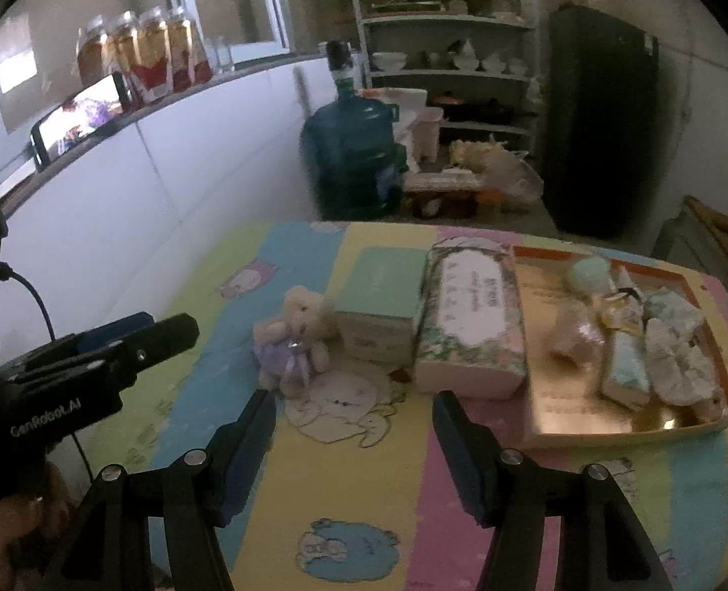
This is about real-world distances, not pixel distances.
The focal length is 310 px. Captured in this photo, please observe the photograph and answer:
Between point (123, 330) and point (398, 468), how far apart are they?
0.222m

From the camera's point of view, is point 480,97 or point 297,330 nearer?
point 297,330

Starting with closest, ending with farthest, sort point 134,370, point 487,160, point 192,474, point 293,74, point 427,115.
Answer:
point 192,474, point 134,370, point 293,74, point 487,160, point 427,115

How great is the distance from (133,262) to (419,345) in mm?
386

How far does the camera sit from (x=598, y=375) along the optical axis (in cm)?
22.9

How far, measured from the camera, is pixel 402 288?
0.830 ft

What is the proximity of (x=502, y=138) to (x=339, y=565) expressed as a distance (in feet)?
6.835

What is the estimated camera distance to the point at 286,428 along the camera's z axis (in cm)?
24.5

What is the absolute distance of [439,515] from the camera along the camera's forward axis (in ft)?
0.586

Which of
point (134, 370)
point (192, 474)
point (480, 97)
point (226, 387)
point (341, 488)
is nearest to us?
point (192, 474)

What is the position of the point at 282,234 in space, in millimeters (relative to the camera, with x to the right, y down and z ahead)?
(-127, -96, 467)

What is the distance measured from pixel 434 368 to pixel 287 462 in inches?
5.60

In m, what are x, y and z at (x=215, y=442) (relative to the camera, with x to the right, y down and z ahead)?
(-0.044, 0.043, 0.077)

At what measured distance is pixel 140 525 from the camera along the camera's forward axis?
48mm

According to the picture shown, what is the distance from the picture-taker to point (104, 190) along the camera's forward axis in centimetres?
27.4

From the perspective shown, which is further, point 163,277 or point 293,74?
point 293,74

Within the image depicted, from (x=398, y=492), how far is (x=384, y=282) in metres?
0.170

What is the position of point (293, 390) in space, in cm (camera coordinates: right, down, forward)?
(-6.2, 8.4, 26.2)

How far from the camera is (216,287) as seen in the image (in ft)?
1.318

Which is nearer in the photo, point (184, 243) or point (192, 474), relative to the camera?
point (192, 474)

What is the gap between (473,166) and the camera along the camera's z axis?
41.22 inches

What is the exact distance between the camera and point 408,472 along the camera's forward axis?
0.679 feet

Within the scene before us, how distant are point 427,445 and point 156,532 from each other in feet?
0.861
